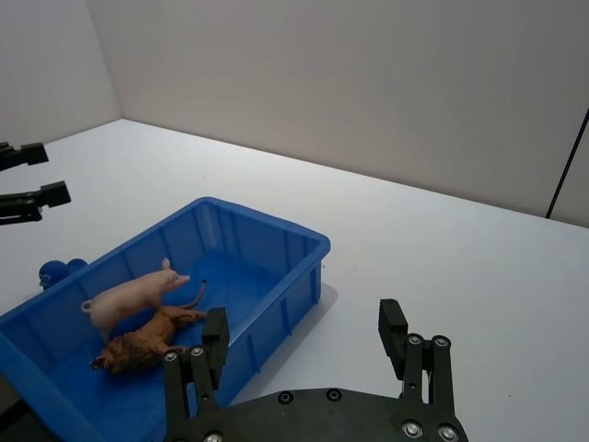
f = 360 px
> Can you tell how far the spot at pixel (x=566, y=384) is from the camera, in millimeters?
approximately 286 mm
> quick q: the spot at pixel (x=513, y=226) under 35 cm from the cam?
no
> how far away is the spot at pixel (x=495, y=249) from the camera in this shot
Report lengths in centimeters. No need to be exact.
approximately 43 cm
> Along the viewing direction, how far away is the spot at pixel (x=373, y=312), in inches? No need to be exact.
approximately 14 in
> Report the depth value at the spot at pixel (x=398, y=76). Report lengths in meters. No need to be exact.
approximately 0.50 m
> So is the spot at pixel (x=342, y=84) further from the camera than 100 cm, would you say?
no
